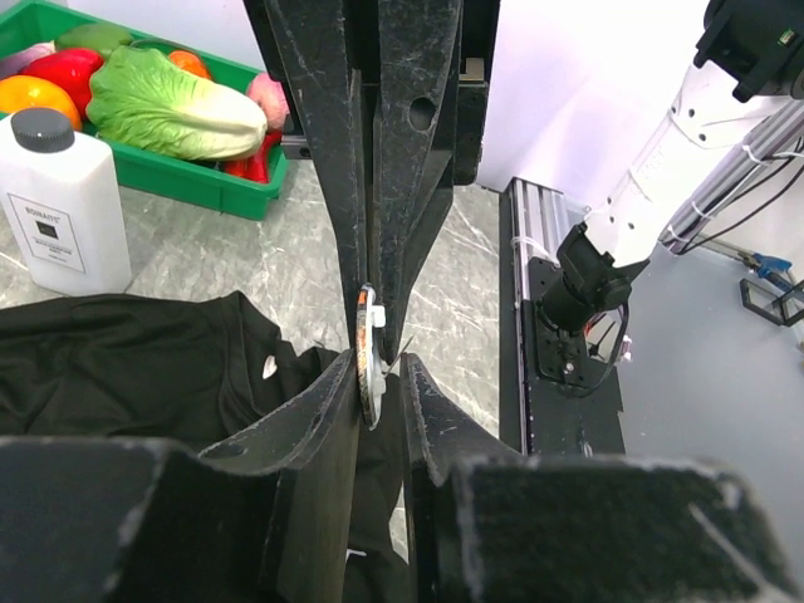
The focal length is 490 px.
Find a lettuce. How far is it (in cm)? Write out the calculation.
Position in the image: (148, 106)
Endpoints: (164, 153), (187, 71)
Size in pixels = sqrt((187 - 164)^2 + (153 - 71)^2) = 85 px
Actual size: about 9.1 cm
Depth = focal length * actual size / size in pixels = 490 * 9.1 / 85 = 52.5 cm
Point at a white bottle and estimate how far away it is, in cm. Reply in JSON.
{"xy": [59, 195], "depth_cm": 35.7}
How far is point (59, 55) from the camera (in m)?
0.564
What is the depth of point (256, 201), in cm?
56.3
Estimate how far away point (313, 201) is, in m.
0.641
